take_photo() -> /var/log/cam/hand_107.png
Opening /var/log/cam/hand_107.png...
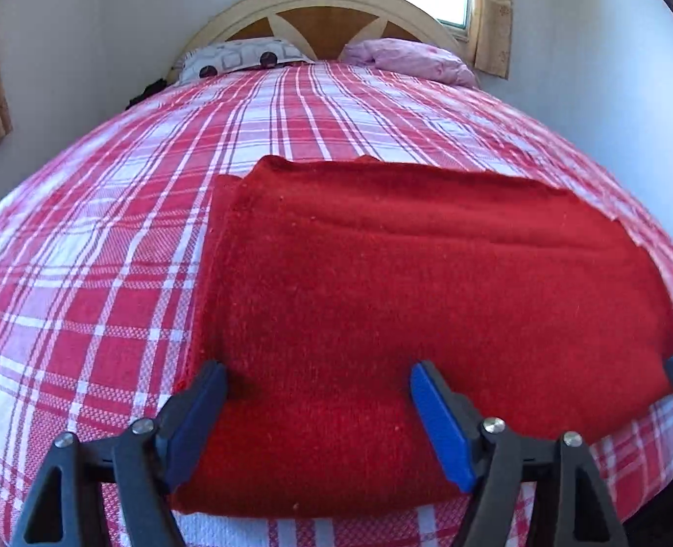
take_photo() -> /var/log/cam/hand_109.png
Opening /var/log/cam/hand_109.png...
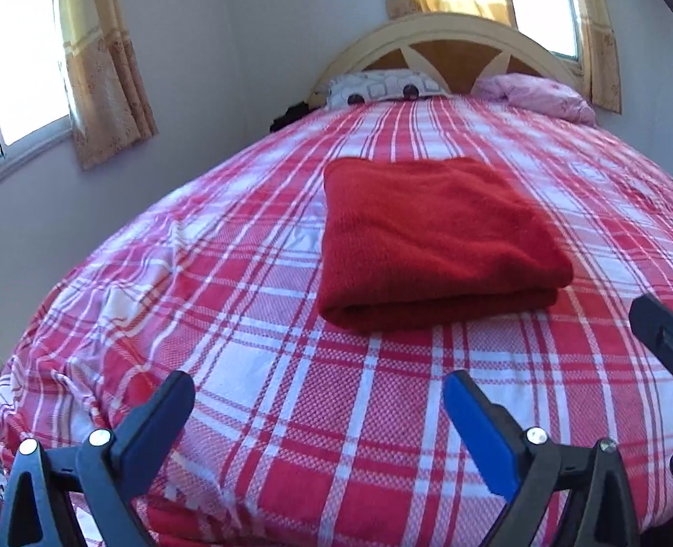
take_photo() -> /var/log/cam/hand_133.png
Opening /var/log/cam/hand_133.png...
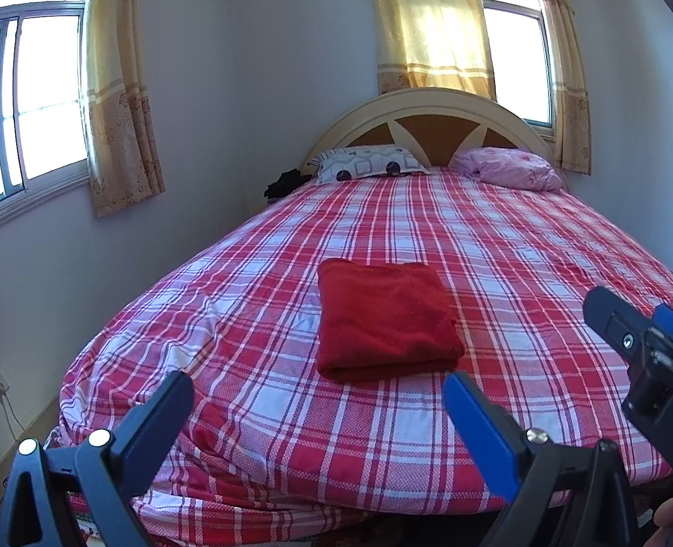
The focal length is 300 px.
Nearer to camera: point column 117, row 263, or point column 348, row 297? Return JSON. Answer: {"estimate": "point column 348, row 297"}
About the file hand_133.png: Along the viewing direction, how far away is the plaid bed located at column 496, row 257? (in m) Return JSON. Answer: {"estimate_m": 0.67}
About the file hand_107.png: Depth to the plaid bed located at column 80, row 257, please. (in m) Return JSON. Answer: {"estimate_m": 0.19}
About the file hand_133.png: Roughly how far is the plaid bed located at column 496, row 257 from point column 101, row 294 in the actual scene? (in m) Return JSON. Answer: {"estimate_m": 1.62}
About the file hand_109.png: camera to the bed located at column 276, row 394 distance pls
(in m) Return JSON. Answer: {"estimate_m": 0.18}
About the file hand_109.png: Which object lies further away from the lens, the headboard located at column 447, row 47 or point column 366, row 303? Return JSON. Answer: {"estimate": "headboard located at column 447, row 47"}
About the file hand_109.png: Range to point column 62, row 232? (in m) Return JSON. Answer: {"estimate_m": 0.86}
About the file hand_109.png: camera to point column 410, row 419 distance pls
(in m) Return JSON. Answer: {"estimate_m": 0.15}
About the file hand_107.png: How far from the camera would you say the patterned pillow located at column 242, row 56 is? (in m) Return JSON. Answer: {"estimate_m": 1.06}
